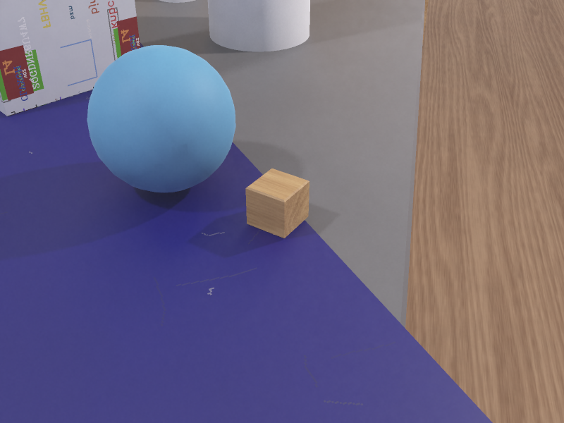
Query: Tell me the depth offset from the block at (277, 202) to the spot at pixel (477, 104). Answer in a sentence.
Result: The spot at pixel (477, 104) sits deeper in the scene than the block at (277, 202), by 175.2 cm.
Query: Can you estimate how far the block at (277, 202) is from the ball at (161, 118)? Answer in a sentence.
Result: The 3D distance between the ball at (161, 118) and the block at (277, 202) comes to 5.9 cm.
Query: Depth to the ball at (161, 118), please. Use a full sentence.
Result: The camera's distance to the ball at (161, 118) comes out to 26.9 cm.
Query: Report the depth value at the spot at pixel (515, 381). Answer in a sentence.
Result: From where the picture was taken, the spot at pixel (515, 381) is about 111.7 cm away.
Query: How far into the scene is the spot at pixel (77, 55), counting from the camera? Answer in a sentence.
Result: The camera is separated from the spot at pixel (77, 55) by 39.2 cm.
